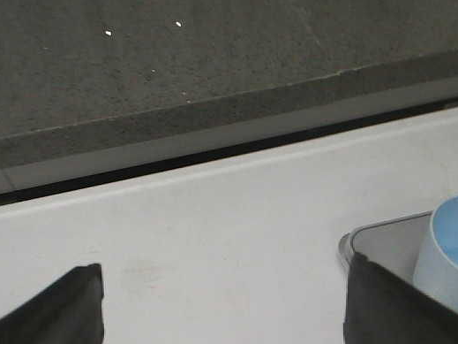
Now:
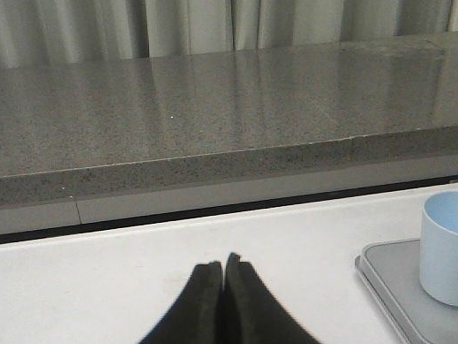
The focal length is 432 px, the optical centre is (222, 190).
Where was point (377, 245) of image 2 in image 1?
[366, 228]
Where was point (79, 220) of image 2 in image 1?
[13, 187]
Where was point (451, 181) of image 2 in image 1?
[447, 106]
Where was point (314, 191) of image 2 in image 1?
[291, 131]
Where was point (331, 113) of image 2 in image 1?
[314, 26]
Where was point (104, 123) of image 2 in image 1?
[22, 47]
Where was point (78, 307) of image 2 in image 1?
hidden
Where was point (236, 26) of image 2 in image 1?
out of view
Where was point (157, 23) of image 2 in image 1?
out of view
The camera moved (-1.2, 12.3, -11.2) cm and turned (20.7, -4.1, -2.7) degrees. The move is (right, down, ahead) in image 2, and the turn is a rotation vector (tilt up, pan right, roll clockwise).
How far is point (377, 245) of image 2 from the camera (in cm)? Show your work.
In image 1: (366, 228)
Lens distortion: small
Corrected for the turn = (366, 228) rotated by (-20.7, 4.1, 2.7) degrees = (414, 411)
Disparity in y = 411 - 245 = 166 px
Pixels from centre = 411 - 190 = 221 px
Depth = (focal length · move down - pixels from centre · move ahead) / disparity = (432 · 12.3 - 221 · (-11.2)) / 166 = (5313.6 - (-2475.2)) / 166 = 7788.8 / 166 = 46.9 cm
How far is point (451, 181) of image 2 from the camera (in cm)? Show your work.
In image 1: (447, 106)
Lens distortion: small
Corrected for the turn = (447, 106) rotated by (-20.7, 4.1, 2.7) degrees = (488, 276)
Disparity in y = 276 - 181 = 95 px
Pixels from centre = 276 - 190 = 86 px
Depth = (focal length · move down - pixels from centre · move ahead) / disparity = (432 · 12.3 - 86 · (-11.2)) / 95 = (5313.6 - (-963.2)) / 95 = 6276.8 / 95 = 66.1 cm
